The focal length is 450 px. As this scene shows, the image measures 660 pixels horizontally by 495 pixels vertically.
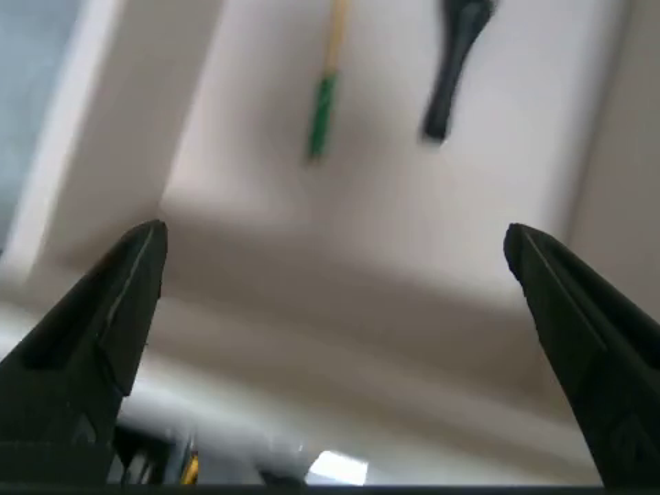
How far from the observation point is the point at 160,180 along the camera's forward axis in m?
0.36

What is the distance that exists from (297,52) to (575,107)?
24.3cm

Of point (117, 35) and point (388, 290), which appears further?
point (388, 290)

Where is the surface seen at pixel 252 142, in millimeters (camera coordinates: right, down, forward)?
(-67, -90, 380)

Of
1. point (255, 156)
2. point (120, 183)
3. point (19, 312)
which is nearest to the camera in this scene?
point (19, 312)

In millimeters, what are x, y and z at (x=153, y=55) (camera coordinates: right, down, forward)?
(-118, -128, 290)

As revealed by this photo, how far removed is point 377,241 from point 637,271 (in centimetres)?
17.9

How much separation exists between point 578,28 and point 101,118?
0.40m

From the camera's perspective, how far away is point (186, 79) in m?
0.35

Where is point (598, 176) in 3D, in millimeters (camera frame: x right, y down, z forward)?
(211, -56, 361)

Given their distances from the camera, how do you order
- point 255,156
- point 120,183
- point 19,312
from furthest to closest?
point 255,156
point 120,183
point 19,312

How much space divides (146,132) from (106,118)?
0.181 ft

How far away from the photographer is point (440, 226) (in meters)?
0.38

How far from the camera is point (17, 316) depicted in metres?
0.21

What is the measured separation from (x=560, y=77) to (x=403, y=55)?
13.7 cm

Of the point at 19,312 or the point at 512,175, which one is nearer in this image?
the point at 19,312

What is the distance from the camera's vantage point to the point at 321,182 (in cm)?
38.0

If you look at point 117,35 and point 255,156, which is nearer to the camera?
point 117,35

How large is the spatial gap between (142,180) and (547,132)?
0.34m

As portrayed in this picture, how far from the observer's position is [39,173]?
0.750ft

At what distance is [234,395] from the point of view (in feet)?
0.66

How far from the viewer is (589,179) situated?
374mm

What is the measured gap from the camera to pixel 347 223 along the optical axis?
37.9cm
